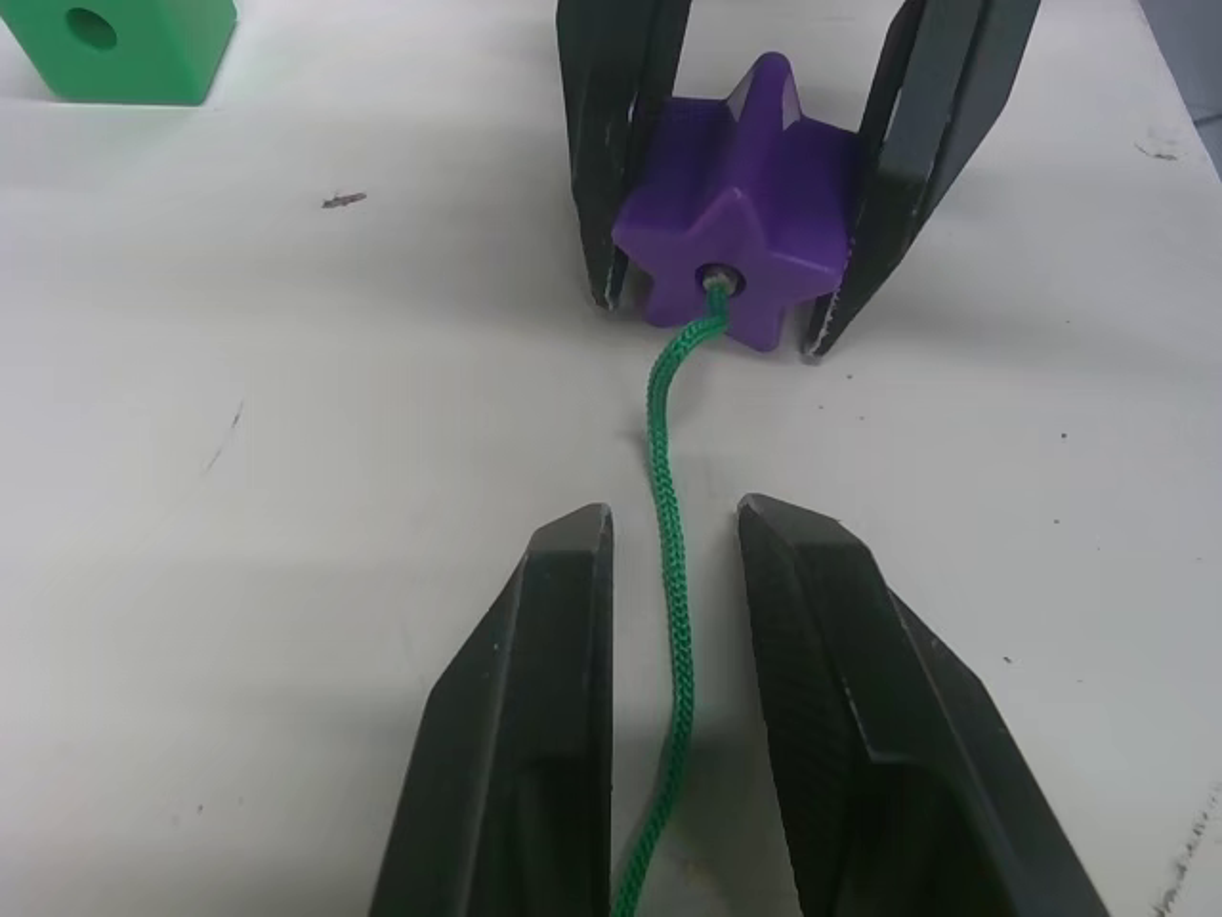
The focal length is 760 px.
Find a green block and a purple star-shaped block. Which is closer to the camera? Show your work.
Green block: pixel (142, 52), depth ≈ 13.4 cm
Purple star-shaped block: pixel (745, 190), depth ≈ 9.5 cm
Comparison: 9.5 < 13.4
Closer: purple star-shaped block
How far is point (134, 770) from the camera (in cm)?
8.6
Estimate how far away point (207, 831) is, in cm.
8.3
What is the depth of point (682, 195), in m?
0.104
